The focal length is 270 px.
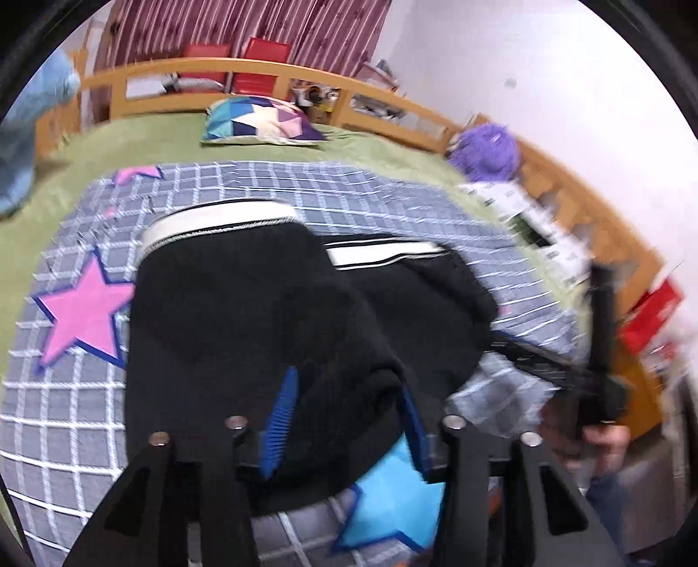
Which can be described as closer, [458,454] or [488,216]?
[458,454]

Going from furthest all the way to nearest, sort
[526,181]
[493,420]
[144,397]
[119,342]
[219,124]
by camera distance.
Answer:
1. [526,181]
2. [219,124]
3. [493,420]
4. [119,342]
5. [144,397]

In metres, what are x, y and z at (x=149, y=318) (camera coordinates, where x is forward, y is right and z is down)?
(0.192, -0.173, 0.013)

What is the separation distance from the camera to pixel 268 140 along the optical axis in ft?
2.046

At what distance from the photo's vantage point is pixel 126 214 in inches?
11.28

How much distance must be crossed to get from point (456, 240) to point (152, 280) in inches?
22.13

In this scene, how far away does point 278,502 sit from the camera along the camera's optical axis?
15.2cm

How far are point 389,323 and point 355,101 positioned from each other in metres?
1.942

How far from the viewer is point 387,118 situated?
184.2 centimetres

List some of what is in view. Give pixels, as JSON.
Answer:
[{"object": "grey checked blanket", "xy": [66, 415]}, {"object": "wooden rail", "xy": [175, 66]}]

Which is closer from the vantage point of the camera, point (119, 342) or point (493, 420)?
point (119, 342)

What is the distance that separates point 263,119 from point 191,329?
67.9 cm

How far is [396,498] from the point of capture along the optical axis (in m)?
0.181

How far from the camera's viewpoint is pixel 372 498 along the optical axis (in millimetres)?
177

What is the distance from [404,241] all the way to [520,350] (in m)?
0.251

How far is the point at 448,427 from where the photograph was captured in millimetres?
74

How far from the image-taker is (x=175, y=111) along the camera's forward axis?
64.8 cm

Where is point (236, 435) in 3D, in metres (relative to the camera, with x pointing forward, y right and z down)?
(0.069, -0.032, 0.040)
